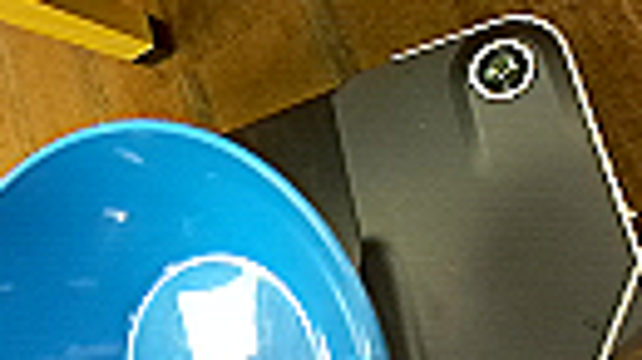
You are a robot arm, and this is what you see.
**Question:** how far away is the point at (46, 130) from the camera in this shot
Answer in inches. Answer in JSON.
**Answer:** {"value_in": 45}

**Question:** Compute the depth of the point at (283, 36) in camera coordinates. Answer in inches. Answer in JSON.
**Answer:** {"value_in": 33}

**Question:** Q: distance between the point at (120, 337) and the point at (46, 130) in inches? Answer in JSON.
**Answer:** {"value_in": 46}

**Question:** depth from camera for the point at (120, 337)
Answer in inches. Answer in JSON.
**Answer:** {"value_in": 7}

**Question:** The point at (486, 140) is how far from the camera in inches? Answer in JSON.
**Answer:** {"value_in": 17}

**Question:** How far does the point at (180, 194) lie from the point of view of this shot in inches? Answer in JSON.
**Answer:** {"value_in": 7}

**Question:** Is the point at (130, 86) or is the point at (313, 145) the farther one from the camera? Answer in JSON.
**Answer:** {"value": "point at (130, 86)"}

